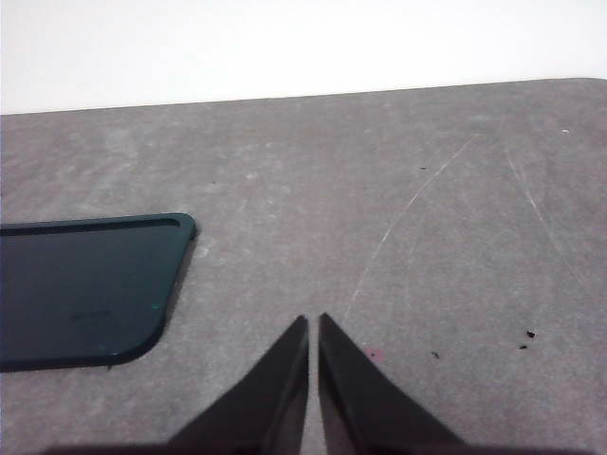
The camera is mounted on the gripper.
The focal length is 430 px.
(1) What is the depth value of the point at (28, 292) (m)?
Solution: 0.314 meters
(2) Please identify which of the point at (45, 154) and the point at (565, 217) is nearest the camera.
Solution: the point at (565, 217)
(3) depth from camera for the point at (306, 247)
Use m.
Solution: 0.347 meters
(4) How far does the point at (101, 263) lie from the point of view of this shot (m)?
Solution: 0.338 meters
(5) From the viewpoint of this shot, is the point at (484, 290) under 0.48 meters away?
Solution: yes
(6) I'm wondering how far the point at (101, 263) is from the point at (28, 292). Use m.
Solution: 0.052 meters
(7) In three-dimensional space, how far apart are the point at (290, 280) and the point at (565, 217) (m)?
Solution: 0.241 meters
(8) distance from the point at (484, 290) to the point at (306, 247) (m)?
Solution: 0.136 meters
